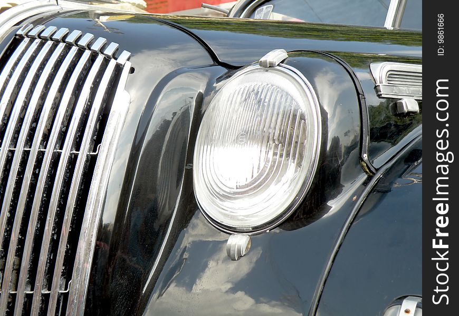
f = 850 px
Distance from the surface at 143,47 to the surface at 294,218 (centimeters)? Format: JSON
=> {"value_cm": 31.2}
In this picture, how far from the camera is the chrome headlight ring at 258,149 (centimeters)? Format: JSON
=> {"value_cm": 93.9}
Quick one: the surface at 176,67 or the chrome headlight bezel at 310,168, which is farther out from the camera? Format: JSON
=> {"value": "surface at 176,67"}
Please compute the straight-line distance between the surface at 6,243 and the chrome headlight bezel at 310,168. Measure in centimeters. Format: JSON
=> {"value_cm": 36.3}
what is distance of the surface at 294,218 to the camera
Measure in centimeters. Format: JSON
=> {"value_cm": 91.9}
what is distance of the surface at 6,243 to the camera
Measure in centimeters. Format: JSON
=> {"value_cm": 98.5}
Give me the range from the camera to the surface at 143,47. Measure in centimeters. Format: JSON
=> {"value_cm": 107.3}
